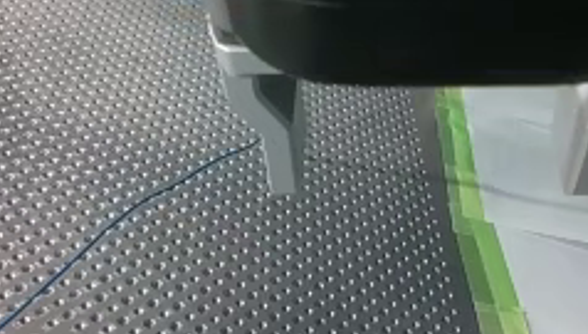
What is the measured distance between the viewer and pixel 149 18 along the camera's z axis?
37.44 inches

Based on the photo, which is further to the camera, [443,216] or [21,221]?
[443,216]

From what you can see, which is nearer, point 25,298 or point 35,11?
point 25,298

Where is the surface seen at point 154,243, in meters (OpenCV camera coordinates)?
(-0.121, 0.067, 0.677)

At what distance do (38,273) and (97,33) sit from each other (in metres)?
0.36

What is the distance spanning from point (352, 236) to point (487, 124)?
0.32m

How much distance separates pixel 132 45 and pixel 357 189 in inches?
12.59

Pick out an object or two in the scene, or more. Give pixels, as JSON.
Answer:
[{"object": "blue cable", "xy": [92, 241]}]

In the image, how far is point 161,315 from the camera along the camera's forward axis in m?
0.62

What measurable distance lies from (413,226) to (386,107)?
20.8 cm

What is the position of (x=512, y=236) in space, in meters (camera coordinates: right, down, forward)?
(0.238, 0.076, 0.800)

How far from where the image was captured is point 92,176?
72.3 centimetres

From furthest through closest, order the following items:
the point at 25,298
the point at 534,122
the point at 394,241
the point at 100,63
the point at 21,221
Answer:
the point at 534,122 > the point at 100,63 > the point at 394,241 > the point at 21,221 > the point at 25,298

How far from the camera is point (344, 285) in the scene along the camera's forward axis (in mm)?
689

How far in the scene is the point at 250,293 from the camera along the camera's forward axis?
0.66 meters

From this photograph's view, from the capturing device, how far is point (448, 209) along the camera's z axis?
80.6cm

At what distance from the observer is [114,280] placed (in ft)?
2.09

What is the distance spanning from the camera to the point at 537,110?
40.45 inches
